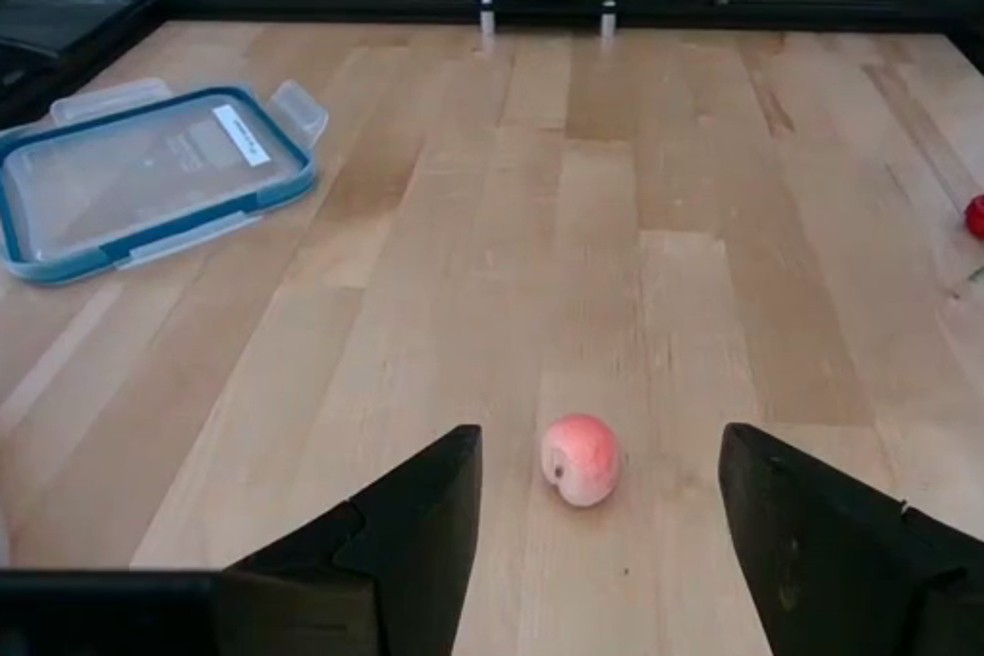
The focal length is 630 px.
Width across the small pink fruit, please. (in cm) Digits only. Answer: 2.7
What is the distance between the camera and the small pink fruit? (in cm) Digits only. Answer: 22.4
